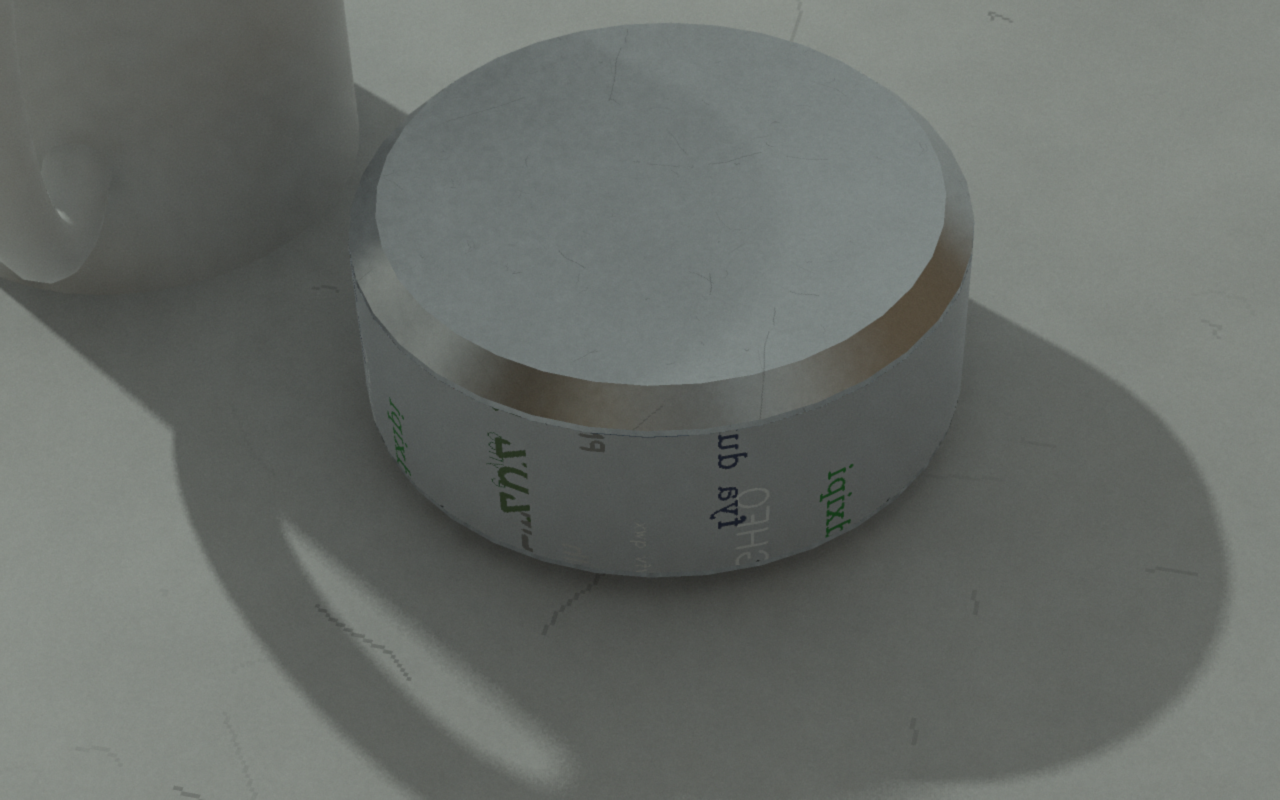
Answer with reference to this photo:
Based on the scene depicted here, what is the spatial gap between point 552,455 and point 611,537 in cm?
1.5

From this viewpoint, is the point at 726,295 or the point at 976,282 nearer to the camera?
the point at 726,295

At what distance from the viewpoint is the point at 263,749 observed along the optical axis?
322mm

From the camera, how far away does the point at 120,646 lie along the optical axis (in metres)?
0.335

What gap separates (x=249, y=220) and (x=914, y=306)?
110 mm

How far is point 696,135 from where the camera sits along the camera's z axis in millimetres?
354

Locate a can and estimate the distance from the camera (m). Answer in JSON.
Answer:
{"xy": [662, 298], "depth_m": 0.330}

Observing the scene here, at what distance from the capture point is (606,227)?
0.340 m

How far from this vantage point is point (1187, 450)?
35.7 cm

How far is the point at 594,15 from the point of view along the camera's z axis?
1.428 ft

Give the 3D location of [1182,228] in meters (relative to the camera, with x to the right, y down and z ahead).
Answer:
(0.083, -0.026, 0.391)

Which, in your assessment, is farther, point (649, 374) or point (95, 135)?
point (95, 135)

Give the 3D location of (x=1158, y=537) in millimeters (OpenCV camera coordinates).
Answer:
(70, 19, 345)

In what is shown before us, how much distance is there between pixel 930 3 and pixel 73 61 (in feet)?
0.500

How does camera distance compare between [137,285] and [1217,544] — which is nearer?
[1217,544]

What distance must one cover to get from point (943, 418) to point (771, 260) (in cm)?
3.5

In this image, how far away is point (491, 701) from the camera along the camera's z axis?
327 mm

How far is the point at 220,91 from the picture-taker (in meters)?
0.368
